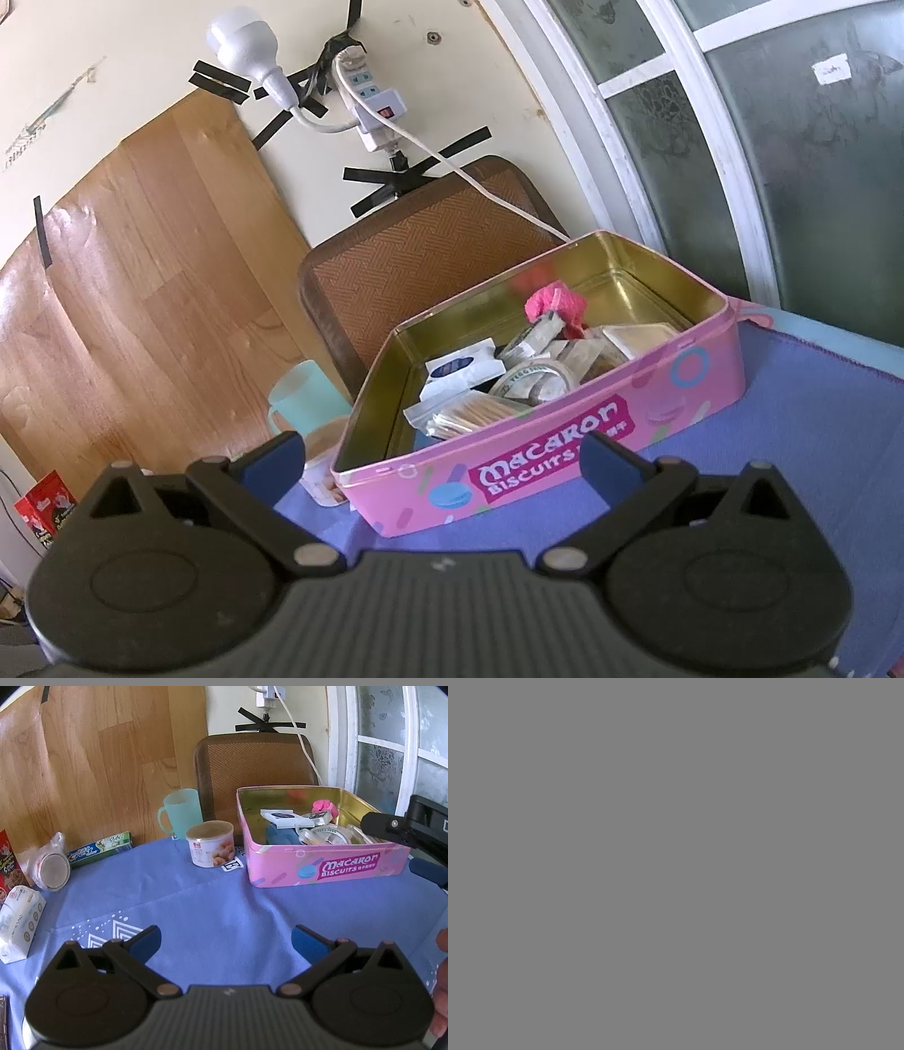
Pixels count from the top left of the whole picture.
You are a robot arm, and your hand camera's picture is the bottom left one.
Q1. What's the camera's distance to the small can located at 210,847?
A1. About 31.7 centimeters from the camera.

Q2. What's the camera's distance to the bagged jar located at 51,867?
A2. About 31.5 centimeters from the camera.

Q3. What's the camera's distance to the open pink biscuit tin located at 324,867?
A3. About 25.8 centimeters from the camera.

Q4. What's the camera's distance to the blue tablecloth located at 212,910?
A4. About 25.9 centimeters from the camera.

